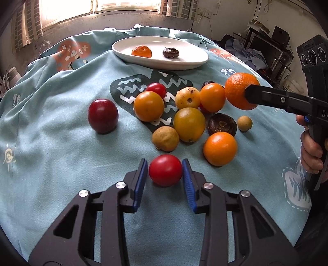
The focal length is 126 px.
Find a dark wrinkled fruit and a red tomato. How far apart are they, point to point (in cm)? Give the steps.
Dark wrinkled fruit: at (170, 52), depth: about 27.1 cm
Red tomato: at (165, 170), depth: about 10.3 cm
Gap across the image: about 22.6 cm
Depth gap = 27.1 - 10.3 = 16.8 cm
Straight-line distance = sqrt(gap across the image^2 + depth gap^2) = sqrt(22.6^2 + 16.8^2) = 28.2 cm
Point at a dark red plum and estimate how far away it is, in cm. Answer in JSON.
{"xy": [103, 115], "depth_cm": 12.4}
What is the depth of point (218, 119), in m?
0.157
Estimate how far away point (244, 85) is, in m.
0.101
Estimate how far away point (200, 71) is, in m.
0.256
